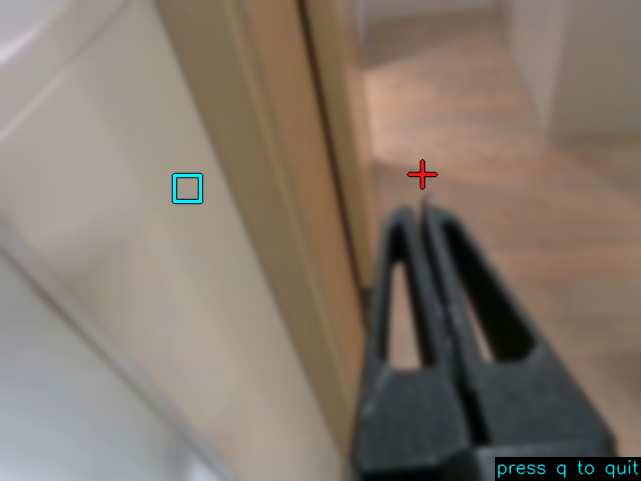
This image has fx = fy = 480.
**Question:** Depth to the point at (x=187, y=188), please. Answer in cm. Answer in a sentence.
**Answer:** The camera is 32.3cm from the point at (x=187, y=188).

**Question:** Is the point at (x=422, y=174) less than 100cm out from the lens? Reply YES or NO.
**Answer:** NO

